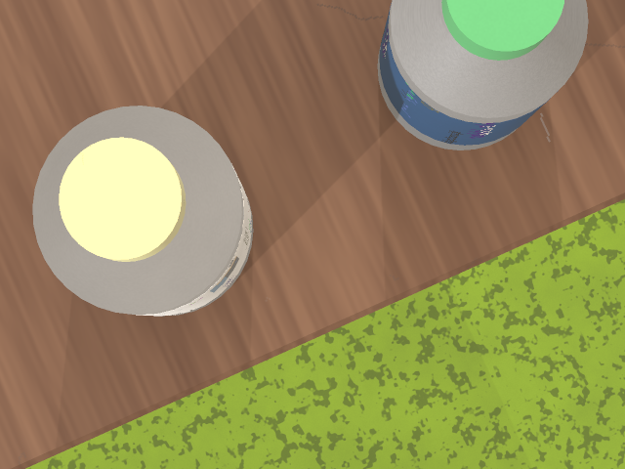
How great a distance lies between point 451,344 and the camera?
1.162m

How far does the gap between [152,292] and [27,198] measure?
109 mm

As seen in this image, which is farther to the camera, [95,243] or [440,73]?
[440,73]

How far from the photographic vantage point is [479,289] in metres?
1.165

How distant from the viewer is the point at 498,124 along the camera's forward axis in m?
0.429

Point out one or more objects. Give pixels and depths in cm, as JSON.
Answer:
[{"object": "bottle", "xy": [142, 213], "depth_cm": 37.0}]

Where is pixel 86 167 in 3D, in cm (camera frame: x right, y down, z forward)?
(-5.5, -1.6, 37.0)

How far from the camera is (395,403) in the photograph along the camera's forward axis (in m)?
1.160

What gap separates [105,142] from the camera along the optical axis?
37.1 centimetres

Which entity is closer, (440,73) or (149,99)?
(440,73)

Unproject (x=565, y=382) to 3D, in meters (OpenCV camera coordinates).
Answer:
(0.194, 0.113, 1.161)

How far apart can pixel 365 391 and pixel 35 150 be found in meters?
0.697

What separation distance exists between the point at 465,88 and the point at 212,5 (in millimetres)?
121

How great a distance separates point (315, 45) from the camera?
49.4cm

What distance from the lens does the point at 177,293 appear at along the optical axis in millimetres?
401

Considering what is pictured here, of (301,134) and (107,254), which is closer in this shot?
(107,254)

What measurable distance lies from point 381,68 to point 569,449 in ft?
2.430

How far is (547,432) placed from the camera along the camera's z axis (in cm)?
115.9
